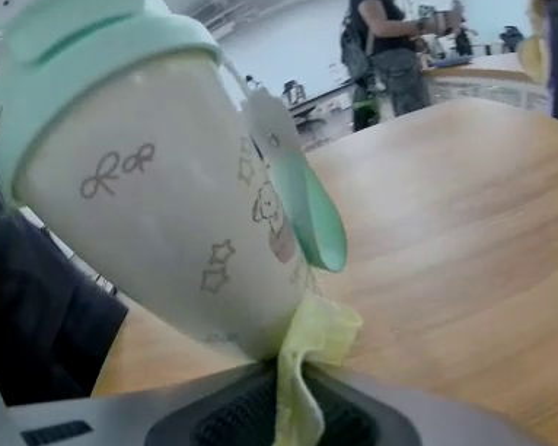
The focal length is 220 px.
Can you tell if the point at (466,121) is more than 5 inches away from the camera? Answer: yes
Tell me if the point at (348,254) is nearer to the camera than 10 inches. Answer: yes
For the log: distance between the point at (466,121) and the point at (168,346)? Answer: I'd say 21.9 inches.
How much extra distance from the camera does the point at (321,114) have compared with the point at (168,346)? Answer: That's about 191.3 inches.
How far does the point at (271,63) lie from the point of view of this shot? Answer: 174.2 inches or so.
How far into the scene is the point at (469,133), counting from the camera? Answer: That's 10.4 inches.
